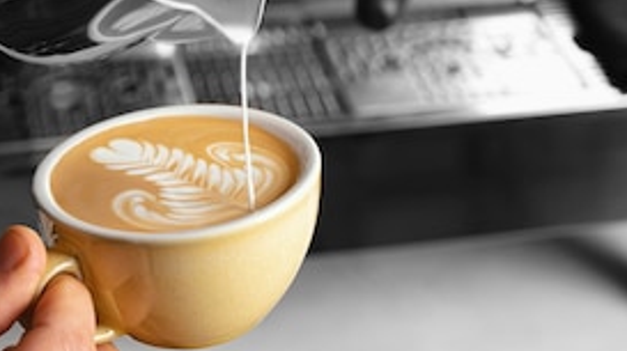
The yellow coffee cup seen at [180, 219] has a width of 9.4 centimetres.
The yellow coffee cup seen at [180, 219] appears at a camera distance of 88.5 centimetres.
